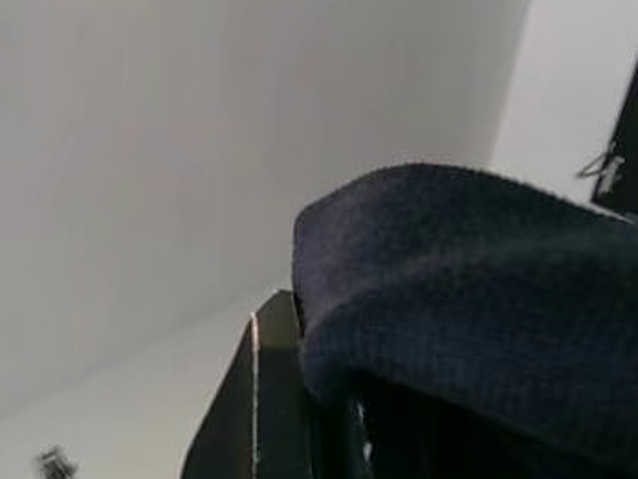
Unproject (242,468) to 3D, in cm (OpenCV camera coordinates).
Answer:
(-0.7, 2.1, 7.0)

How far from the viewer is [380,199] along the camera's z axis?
90mm

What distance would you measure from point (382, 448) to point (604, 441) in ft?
0.06

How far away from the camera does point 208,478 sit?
0.235ft

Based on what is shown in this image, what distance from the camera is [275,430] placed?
0.07 meters

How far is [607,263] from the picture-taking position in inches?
2.60

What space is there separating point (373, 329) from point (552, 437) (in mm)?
18

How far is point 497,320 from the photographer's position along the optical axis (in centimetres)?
6.6

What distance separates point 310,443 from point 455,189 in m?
0.03

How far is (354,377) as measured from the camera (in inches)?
2.82

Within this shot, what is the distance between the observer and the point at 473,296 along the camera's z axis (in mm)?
67

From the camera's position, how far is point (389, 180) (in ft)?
0.30

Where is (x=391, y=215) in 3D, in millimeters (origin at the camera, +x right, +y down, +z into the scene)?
(8, -3, 86)

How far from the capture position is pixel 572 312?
2.52 inches

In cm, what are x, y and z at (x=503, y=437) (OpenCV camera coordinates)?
(1.7, 1.8, 7.2)
